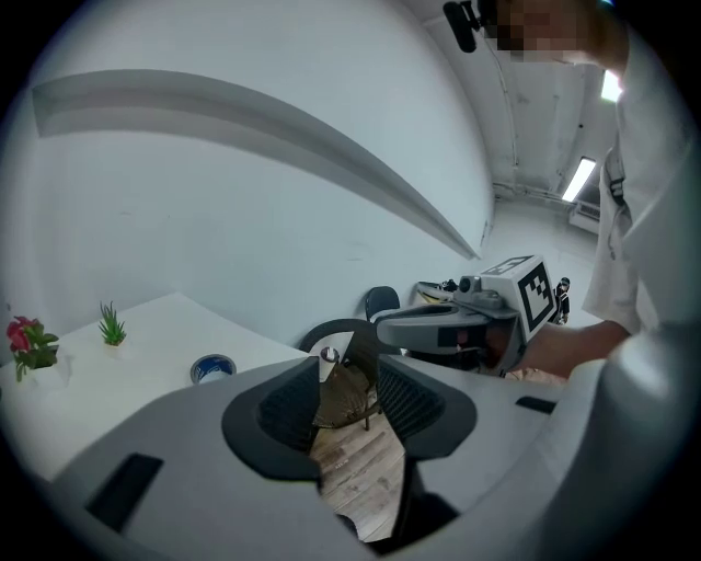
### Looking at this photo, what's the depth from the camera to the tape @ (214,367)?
~272 mm.

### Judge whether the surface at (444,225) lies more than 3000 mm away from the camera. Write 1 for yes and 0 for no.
0

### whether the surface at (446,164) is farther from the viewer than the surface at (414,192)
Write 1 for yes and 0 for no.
1

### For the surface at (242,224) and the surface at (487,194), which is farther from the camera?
The surface at (487,194).

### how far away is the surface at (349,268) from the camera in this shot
~948 mm.

